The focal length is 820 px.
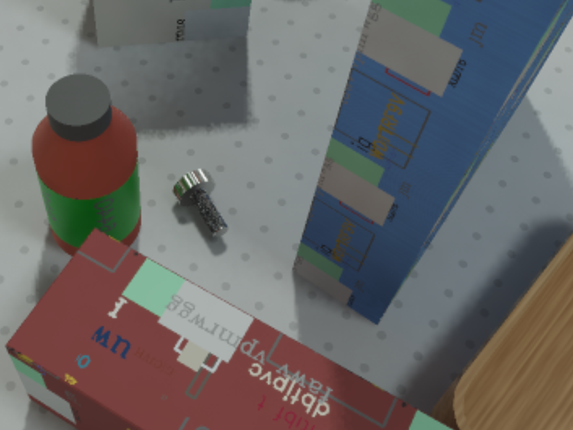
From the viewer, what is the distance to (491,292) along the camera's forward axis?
1.573ft

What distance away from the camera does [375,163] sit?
351 mm

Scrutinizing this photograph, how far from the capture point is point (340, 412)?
1.163ft

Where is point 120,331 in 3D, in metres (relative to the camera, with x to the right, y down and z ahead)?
(-0.072, 0.051, 0.359)

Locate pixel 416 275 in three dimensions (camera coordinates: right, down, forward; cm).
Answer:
(7.3, 3.3, 47.9)

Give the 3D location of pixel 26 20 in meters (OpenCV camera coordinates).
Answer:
(-0.176, -0.132, 0.536)

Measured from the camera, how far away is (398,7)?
0.28m

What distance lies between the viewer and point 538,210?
51.1 cm

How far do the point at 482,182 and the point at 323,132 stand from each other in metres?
0.10

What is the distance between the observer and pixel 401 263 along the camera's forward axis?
15.68 inches

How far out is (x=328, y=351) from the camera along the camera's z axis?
17.72 inches

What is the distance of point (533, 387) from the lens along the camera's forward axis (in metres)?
0.45

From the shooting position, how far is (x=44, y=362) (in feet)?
1.14
